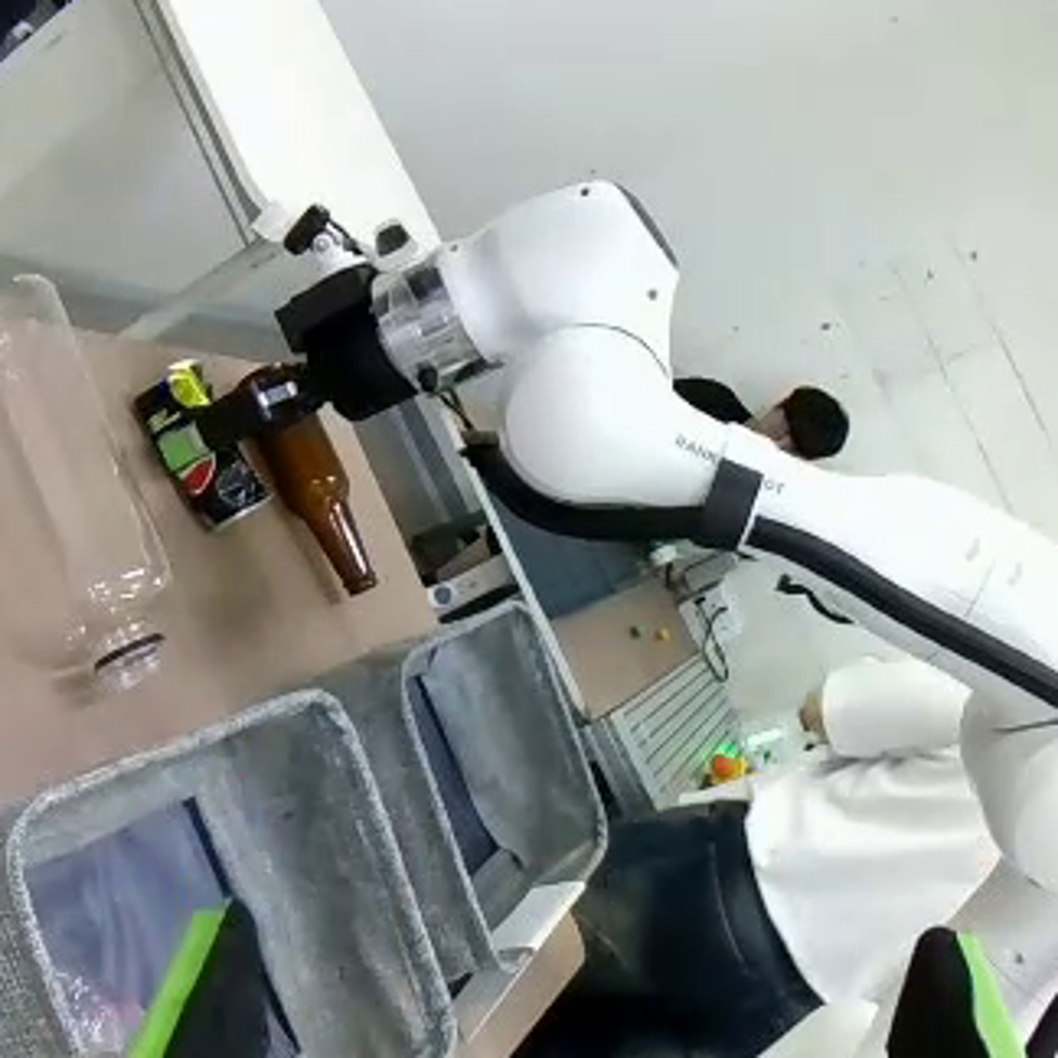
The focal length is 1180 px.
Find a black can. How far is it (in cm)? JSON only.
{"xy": [220, 484], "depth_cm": 77.5}
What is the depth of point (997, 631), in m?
0.617
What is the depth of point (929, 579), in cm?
61.5
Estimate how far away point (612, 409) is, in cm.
62.1
